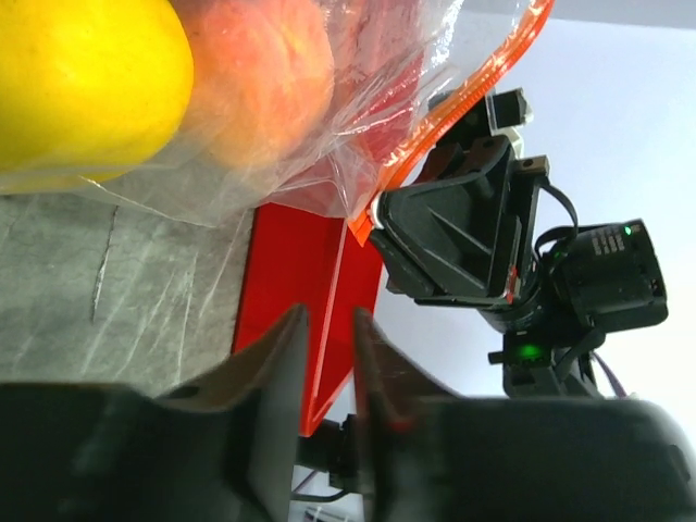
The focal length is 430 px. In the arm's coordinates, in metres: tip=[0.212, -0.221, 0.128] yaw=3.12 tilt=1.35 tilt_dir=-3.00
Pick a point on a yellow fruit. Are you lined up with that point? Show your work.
Yellow fruit: at (98, 71)
Where the gripper would land, going straight down: (51, 261)
Offset right in the image ~ -0.023 m, ignoring height (the point only appears right of the landing spot because of the viewpoint)
Offset up in the image ~ 0.085 m
Image right, in the arm's axes = (cos(yaw), sin(yaw)) = (cos(3.12), sin(3.12)) = (-1.000, 0.022)
Image up, in the arm's axes = (-sin(yaw), cos(yaw)) = (-0.022, -1.000)
Move = offset right * image right + offset up * image up = -0.023 * (-1.000, 0.022) + 0.085 * (-0.022, -1.000) = (0.021, -0.086) m
Goal = tip + move = (0.212, -0.221) + (0.021, -0.086) = (0.233, -0.307) m
Distance to move = sqrt(0.021**2 + (-0.086)**2) = 0.089 m
Lined up (within 0.02 m)? 0.089 >= 0.02, so no
